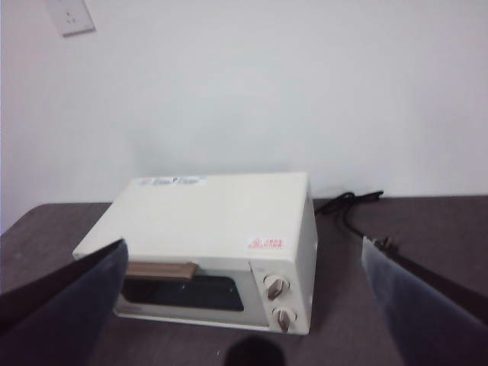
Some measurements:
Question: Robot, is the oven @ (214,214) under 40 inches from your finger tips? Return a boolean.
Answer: true

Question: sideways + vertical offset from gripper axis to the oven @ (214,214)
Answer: left: 2.2 inches, down: 7.1 inches

